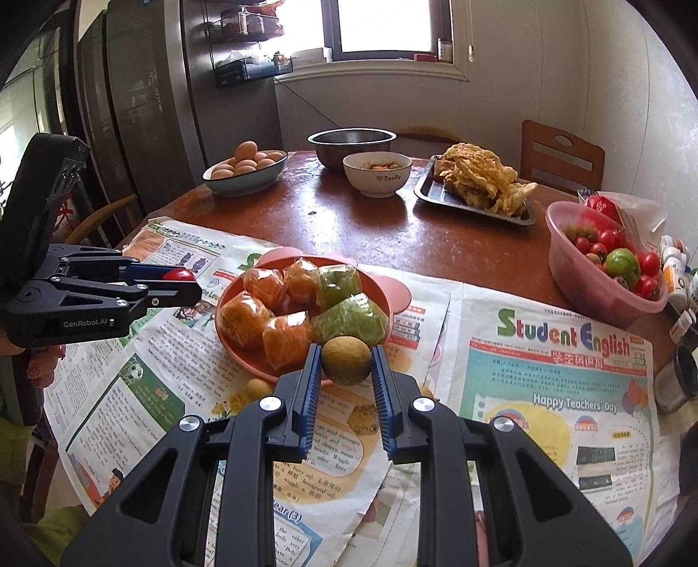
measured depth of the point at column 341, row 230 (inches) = 13.9
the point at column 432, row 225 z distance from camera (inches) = 14.0
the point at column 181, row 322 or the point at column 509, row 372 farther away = point at column 181, row 322
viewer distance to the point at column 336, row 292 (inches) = 8.1
